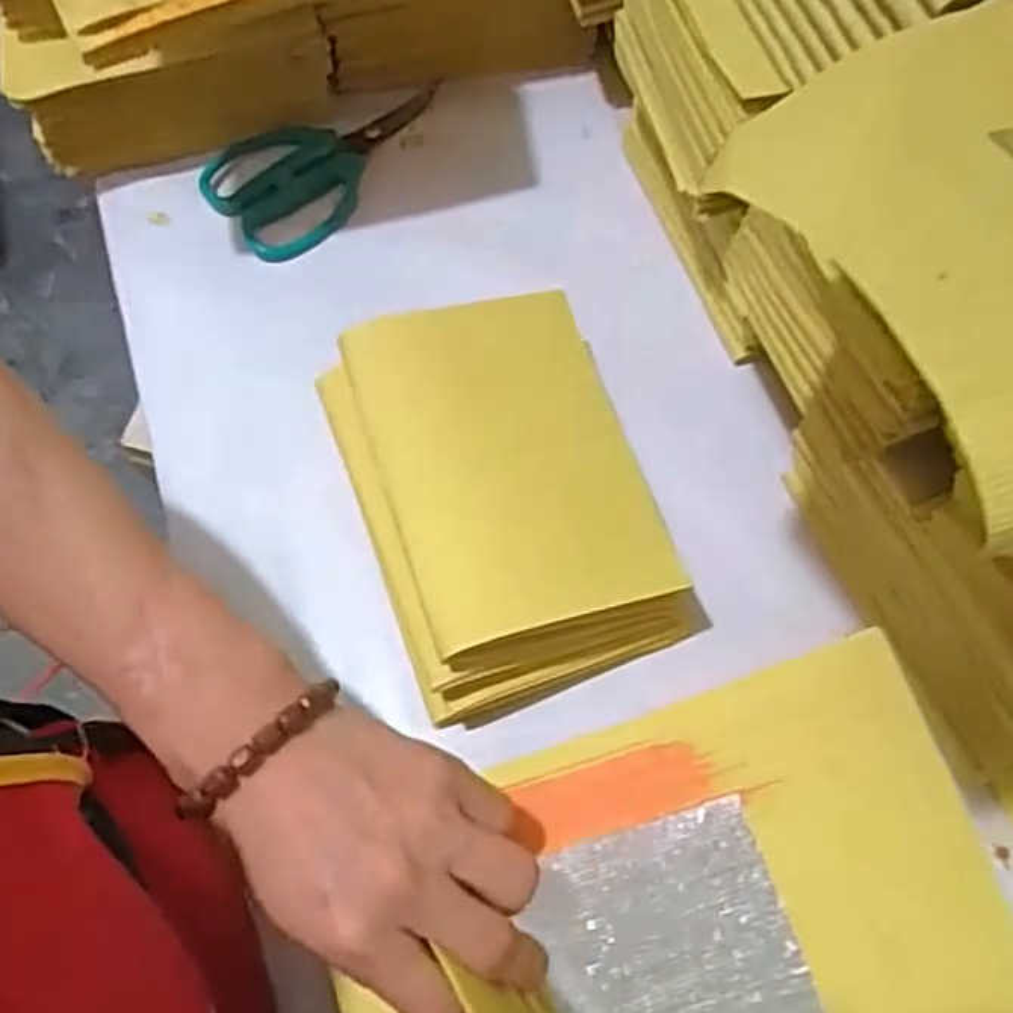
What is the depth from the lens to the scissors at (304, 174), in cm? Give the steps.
Edges: (197, 180), (438, 90)
Actual span across the view ≈ 15.0 cm
Span in pixels = √((438 − 197)² + (180 − 90)²) = 257 px
Focal length ≈ 970 px
Depth = focal length × actual span ÷ span in pixels = 970 × 15.0 ÷ 257 = 56.6 cm
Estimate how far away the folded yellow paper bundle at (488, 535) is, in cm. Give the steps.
Edges: (417, 311), (571, 685)
Actual span across the view ≈ 18.3 cm
Span in pixels = √((571 − 417)² + (685 − 311)²) = 404 px
Depth = focal length × actual span ÷ span in pixels = 970 × 18.3 ÷ 404 = 43.9 cm
